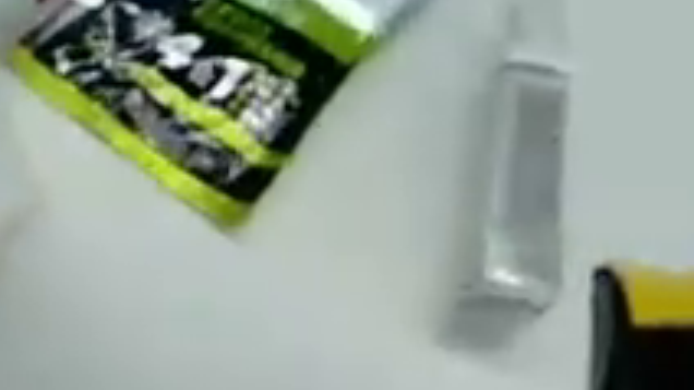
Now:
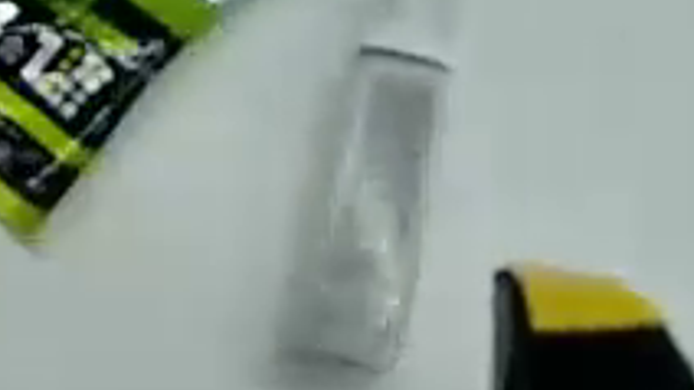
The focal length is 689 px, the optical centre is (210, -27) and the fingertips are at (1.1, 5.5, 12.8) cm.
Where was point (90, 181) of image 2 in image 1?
[282, 181]
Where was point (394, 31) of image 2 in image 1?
[528, 50]
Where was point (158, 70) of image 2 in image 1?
[330, 90]
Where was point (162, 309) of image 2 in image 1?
[351, 282]
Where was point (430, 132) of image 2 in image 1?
[566, 127]
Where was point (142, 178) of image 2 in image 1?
[324, 178]
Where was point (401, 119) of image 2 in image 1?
[544, 117]
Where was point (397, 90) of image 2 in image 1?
[535, 98]
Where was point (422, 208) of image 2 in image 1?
[567, 185]
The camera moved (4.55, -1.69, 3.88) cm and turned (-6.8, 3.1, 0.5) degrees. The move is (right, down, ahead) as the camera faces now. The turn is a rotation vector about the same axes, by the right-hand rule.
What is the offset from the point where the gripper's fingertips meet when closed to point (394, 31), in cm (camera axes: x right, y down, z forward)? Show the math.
Same point in image 1: (528, 50)
Lens distortion: too large to triangulate
Depth ≈ 18.1 cm
Right of the camera ≈ 5.0 cm
Down from the camera ≈ 1.6 cm
Offset = (right, down, depth) - fingertips = (5.0, 1.6, 18.1) - (1.1, 5.5, 12.8) = (3.9, -3.9, 5.3) cm
Between the fingers? no
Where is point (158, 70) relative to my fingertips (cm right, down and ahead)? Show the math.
Same point in image 1: (330, 90)
Lens distortion: small
Without the rotation = (330, 90) rotated by (6.8, -3.1, -0.5) degrees = (291, 6)
Disparity in x = 291 - 158 = 133 px
Pixels from centre = 291 - 210 = 81 px
Depth = (focal length · move right - pixels from centre · move ahead) / disparity = (689 · 4.55 - 81 · 3.88) / 133 = (3134.95 - 314.28) / 133 = 2820.67 / 133 = 21.2 cm
Right of the camera = (x - centre x) · depth / focal length = (158 - 210) · 21.2 / 689 = -1.6 cm
Down from the camera = (y - centre y) · depth / focal length = (70 - (-27)) · 21.2 / 689 = 3.0 cm
Offset = (right, down, depth) - fingertips = (-1.6, 3.0, 21.2) - (1.1, 5.5, 12.8) = (-2.7, -2.5, 8.4) cm
Between the fingers? no
